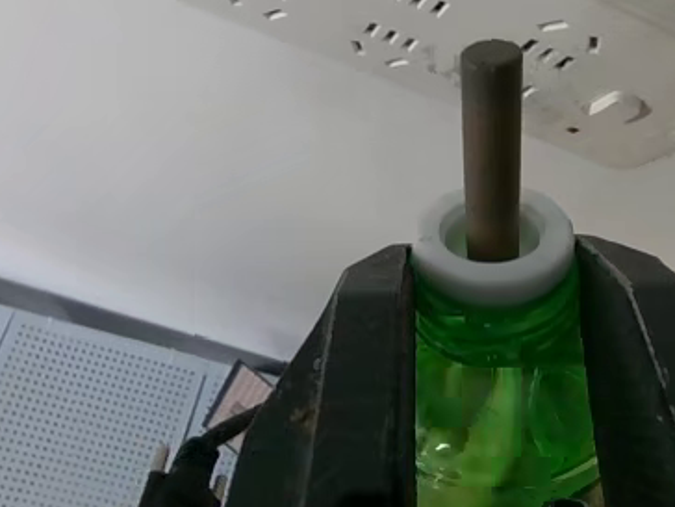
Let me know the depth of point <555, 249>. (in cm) about 9.1cm
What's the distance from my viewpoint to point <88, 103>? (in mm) about 432mm
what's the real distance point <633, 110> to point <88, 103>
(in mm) about 326mm
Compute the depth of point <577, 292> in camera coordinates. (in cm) about 9.2cm
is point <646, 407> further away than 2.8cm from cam yes
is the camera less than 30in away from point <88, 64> yes
